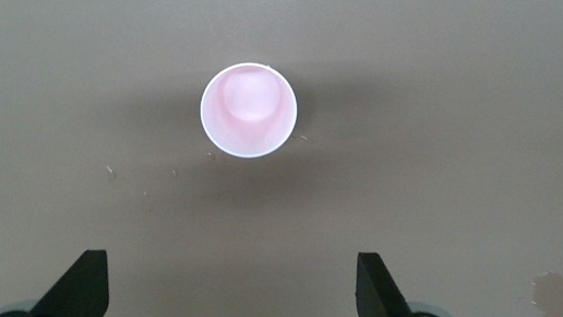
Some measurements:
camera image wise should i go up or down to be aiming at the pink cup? Up
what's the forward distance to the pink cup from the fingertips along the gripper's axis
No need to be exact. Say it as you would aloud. Twenty-five centimetres
